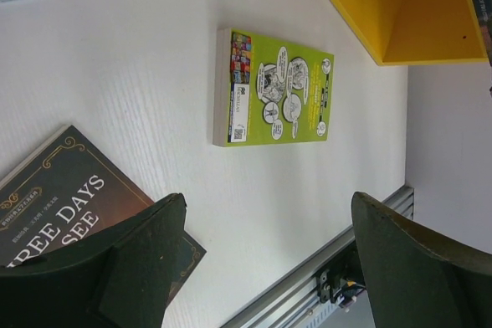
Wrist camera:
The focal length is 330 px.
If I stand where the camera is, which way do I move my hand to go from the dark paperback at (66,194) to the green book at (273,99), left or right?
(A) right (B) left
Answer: A
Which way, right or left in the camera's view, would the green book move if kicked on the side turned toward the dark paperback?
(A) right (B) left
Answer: A
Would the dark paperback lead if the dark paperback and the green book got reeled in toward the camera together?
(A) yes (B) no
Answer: A
